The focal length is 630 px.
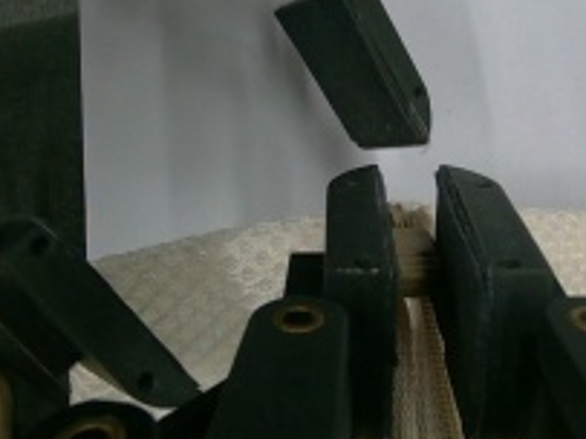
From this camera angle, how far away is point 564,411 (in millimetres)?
61

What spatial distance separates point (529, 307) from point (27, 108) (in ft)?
0.829

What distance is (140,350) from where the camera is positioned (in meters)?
0.097

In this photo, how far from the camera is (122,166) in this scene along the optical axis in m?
0.182

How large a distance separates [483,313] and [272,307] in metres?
0.024

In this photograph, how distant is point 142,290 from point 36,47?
212 mm

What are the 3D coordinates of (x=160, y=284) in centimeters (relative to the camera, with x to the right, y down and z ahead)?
(-2.3, 1.1, 11.4)

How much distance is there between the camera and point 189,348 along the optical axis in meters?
0.117

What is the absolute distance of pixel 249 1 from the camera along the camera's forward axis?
18.8 centimetres

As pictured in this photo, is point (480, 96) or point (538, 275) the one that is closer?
point (538, 275)

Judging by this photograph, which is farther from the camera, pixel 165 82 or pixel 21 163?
pixel 21 163

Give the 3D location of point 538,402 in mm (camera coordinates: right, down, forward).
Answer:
(28, 21, 71)

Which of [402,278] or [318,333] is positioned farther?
[402,278]

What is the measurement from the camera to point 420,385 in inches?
3.76

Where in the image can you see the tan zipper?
(408, 252)

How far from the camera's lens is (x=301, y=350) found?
0.210 ft

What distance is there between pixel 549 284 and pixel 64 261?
7.4 centimetres

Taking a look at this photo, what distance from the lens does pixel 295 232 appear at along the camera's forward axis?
0.112 meters
